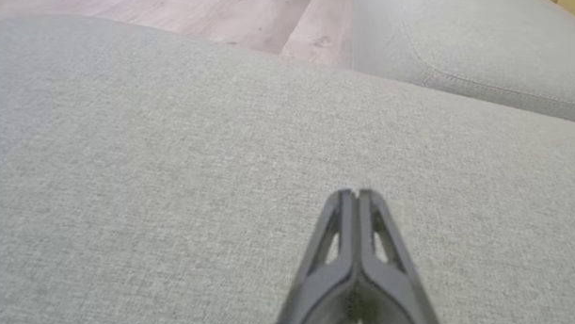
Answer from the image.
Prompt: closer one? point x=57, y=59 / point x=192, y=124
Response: point x=192, y=124

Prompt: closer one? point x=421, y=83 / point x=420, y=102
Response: point x=420, y=102

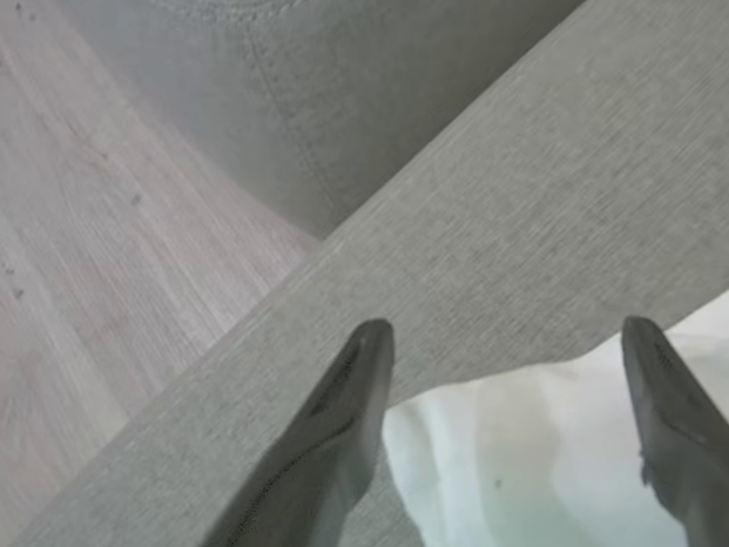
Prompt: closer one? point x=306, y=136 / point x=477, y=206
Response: point x=477, y=206

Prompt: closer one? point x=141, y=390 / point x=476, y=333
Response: point x=476, y=333

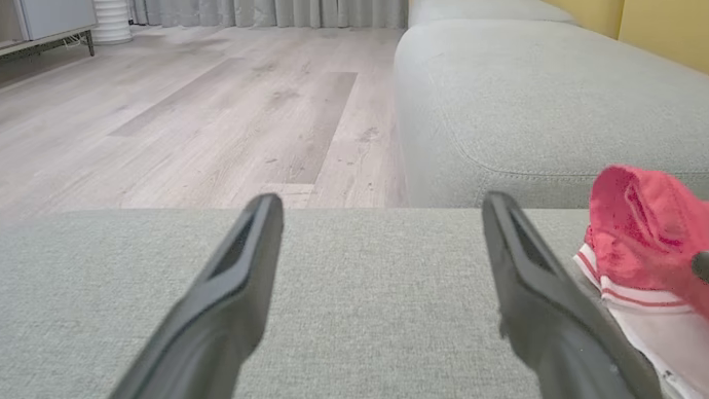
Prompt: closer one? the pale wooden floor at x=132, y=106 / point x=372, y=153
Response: point x=372, y=153

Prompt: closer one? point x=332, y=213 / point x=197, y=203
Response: point x=332, y=213

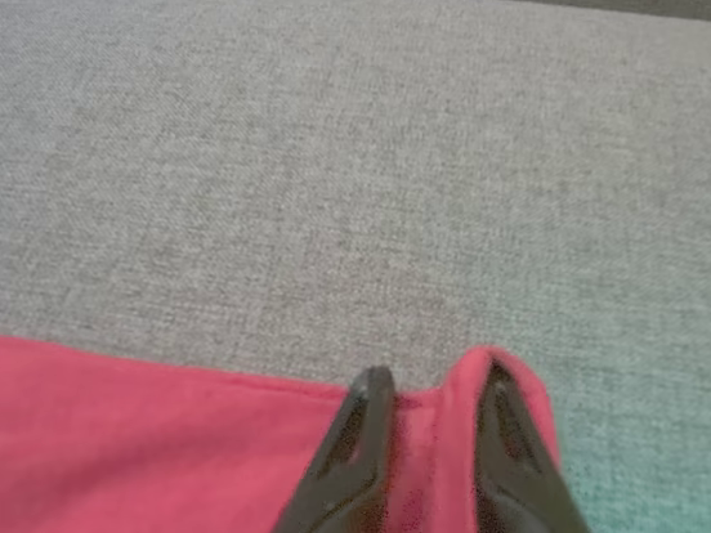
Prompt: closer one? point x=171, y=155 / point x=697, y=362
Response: point x=697, y=362

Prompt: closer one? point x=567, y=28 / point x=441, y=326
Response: point x=441, y=326

